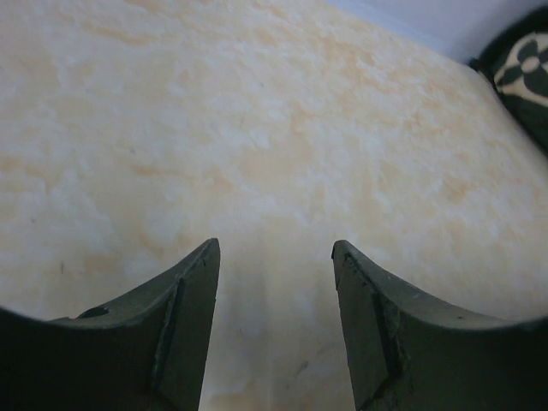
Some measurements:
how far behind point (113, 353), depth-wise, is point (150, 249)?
16.1 cm farther.
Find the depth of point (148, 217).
Roughly 22.6 cm.
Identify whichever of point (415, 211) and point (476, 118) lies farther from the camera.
The farther one is point (476, 118).
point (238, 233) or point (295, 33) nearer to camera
Point (238, 233).
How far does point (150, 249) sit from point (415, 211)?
About 24.8 cm, straight-line.
